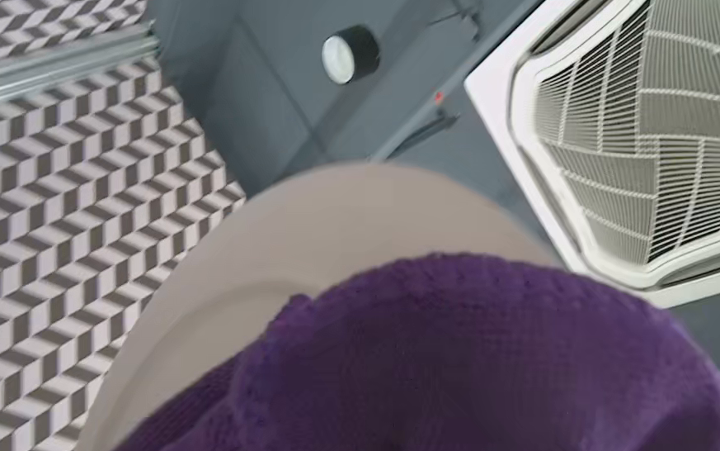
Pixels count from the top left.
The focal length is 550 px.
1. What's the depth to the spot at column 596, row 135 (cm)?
That's 111.3 centimetres.
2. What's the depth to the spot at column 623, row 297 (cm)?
That's 8.0 centimetres.
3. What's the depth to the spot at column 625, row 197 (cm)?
That's 111.8 centimetres.
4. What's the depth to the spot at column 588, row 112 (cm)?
That's 110.9 centimetres.
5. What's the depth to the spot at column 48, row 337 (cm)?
That's 67.4 centimetres.
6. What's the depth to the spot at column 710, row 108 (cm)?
That's 95.7 centimetres.
